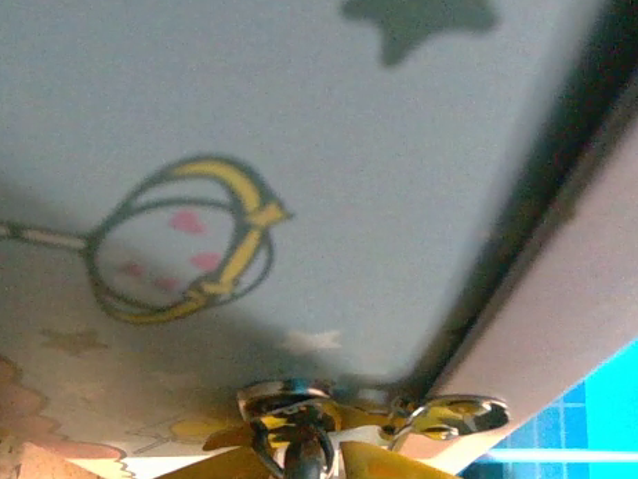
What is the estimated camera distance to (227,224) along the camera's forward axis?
4.1 centimetres

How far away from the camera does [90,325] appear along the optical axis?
0.171 ft

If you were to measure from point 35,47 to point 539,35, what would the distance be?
28mm

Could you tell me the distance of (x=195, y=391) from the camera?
0.068 meters

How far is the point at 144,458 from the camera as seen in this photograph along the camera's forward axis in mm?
96

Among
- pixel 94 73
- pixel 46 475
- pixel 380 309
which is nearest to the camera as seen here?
pixel 94 73

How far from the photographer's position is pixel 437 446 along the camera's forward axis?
0.305 feet

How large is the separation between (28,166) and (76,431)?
5.8 cm

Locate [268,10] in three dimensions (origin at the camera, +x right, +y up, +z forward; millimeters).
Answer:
(-3, 12, 29)

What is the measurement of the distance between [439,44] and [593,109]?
0.012m

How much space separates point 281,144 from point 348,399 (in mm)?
49

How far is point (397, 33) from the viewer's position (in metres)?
0.030

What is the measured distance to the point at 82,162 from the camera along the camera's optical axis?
0.035m

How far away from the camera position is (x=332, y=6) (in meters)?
0.029

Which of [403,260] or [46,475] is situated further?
[46,475]

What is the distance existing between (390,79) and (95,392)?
0.055m

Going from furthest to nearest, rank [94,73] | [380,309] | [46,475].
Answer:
1. [46,475]
2. [380,309]
3. [94,73]

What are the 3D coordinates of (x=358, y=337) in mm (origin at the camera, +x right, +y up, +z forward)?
(4, -11, 59)

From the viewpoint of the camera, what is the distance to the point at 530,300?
2.04 inches

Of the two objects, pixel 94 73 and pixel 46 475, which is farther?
pixel 46 475

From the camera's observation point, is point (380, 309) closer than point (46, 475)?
Yes

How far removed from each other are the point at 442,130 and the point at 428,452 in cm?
7.8

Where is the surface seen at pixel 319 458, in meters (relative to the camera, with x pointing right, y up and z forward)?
(0.000, -0.029, 0.068)
